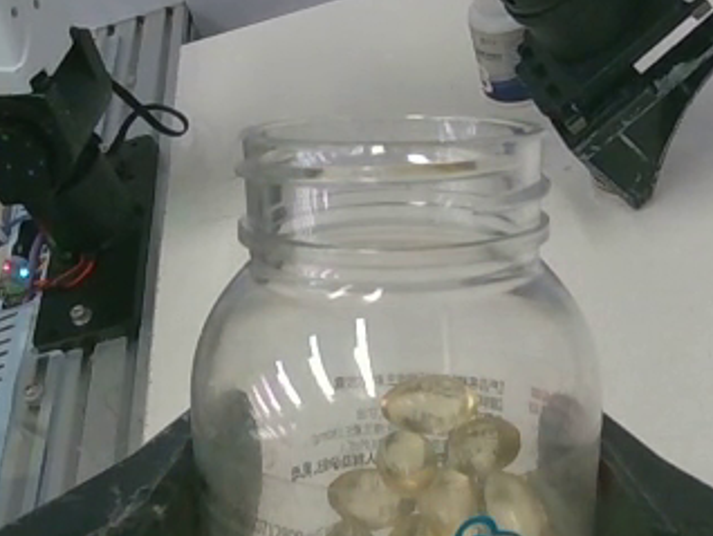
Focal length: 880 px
Operator: Roughly how far is the spot at (332, 346) from the spot at (559, 207) in the actual scene? Roughly is fine. Tell me briefly.
Robot: Approximately 0.45 meters.
Operator: which one is more distant the spot at (559, 207) or the spot at (243, 512)
Tell me briefly.
Robot: The spot at (559, 207) is farther.
Operator: nearer the camera? the spot at (245, 90) or the spot at (485, 232)
Tell me briefly.
Robot: Closer: the spot at (485, 232)
Operator: So how far away from us is the spot at (332, 346) in this picture? Roughly is fine. Tell me briefly.
Robot: Estimated at 0.09 meters.
Operator: Find the distance between the spot at (173, 268) and the camera. Roughly is fine. Tell me briefly.
Robot: 0.58 meters or so.
Operator: Let me know the depth of the spot at (440, 317). Roughly is fine. Tell me briefly.
Robot: 0.09 meters from the camera.
Operator: How far does the spot at (485, 232) sit from the spot at (243, 512)? Roughly is fine. Tell me briefly.
Robot: Just about 0.04 meters.
